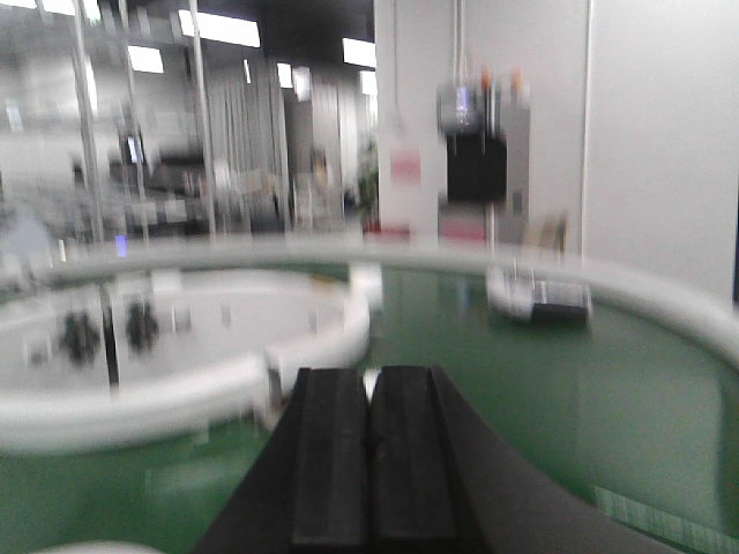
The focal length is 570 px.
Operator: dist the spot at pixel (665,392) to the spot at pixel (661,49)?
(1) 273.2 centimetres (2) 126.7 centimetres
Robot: (1)
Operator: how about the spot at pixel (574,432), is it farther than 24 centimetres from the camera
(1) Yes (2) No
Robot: (1)
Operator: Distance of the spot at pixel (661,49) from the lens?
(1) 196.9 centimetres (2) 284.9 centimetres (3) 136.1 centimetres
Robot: (2)
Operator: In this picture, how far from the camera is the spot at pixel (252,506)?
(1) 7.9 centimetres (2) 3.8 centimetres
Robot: (1)
